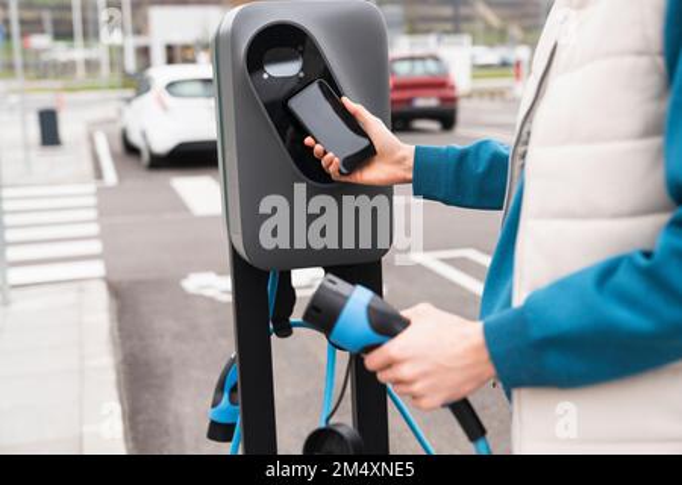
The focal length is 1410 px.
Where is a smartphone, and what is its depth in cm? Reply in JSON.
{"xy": [331, 125], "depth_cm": 218.0}
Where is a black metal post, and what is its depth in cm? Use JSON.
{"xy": [253, 356], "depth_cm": 237.0}
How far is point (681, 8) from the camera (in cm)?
168.1
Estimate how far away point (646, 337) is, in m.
1.676
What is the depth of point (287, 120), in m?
2.238
